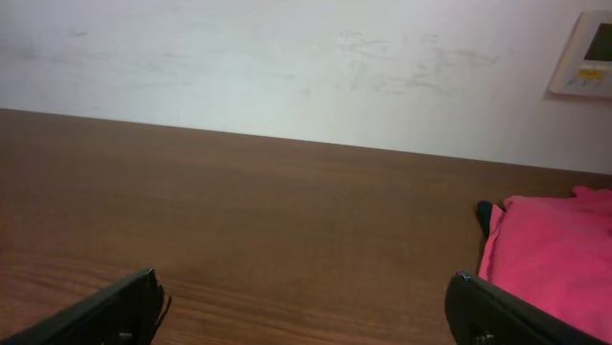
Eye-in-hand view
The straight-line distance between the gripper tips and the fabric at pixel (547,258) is 37.5 cm.
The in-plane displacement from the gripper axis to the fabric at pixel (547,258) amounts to 27.2 cm right and 16.0 cm down.
